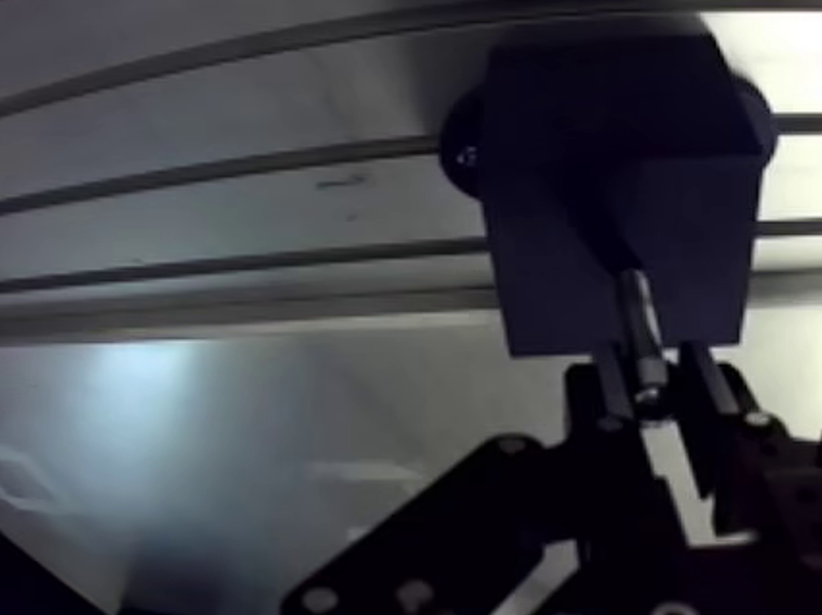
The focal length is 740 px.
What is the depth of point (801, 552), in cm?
9.3
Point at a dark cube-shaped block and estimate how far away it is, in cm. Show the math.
Pixel: (612, 180)
Opposite edges: (480, 202), (759, 186)
Size in the image = sqrt((759 - 480)**2 + (202 - 186)**2) = 279 px
Real size ~ 7.4 cm
Distance = focal length * real size / size in the image = 740 * 7.4 / 279 = 19.6 cm
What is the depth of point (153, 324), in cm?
32.9
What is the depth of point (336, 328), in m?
0.324
